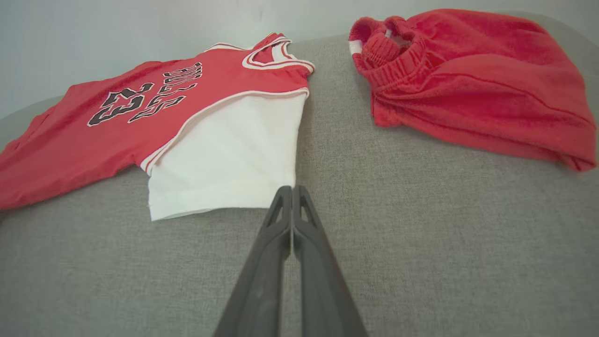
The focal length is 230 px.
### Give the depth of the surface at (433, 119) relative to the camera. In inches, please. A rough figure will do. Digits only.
6

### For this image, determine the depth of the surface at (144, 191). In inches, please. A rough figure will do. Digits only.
8

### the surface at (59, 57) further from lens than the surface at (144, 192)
yes

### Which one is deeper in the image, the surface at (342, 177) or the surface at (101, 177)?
surface at (101, 177)

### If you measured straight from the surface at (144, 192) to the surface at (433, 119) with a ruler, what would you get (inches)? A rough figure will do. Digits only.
10

